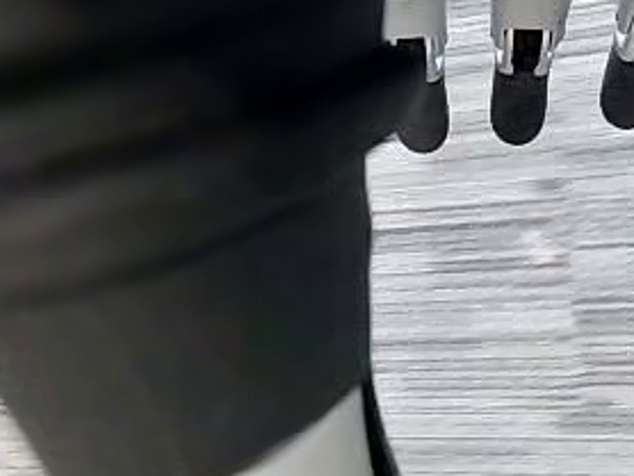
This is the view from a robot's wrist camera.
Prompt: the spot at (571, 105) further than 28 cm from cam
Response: Yep

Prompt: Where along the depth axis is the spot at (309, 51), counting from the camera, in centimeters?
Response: Depth: 6.1 cm.

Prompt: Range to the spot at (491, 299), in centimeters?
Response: Estimated at 56.8 cm.

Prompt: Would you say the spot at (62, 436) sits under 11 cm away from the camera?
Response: Yep

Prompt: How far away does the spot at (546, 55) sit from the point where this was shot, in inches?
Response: Somewhere near 6.2 in.

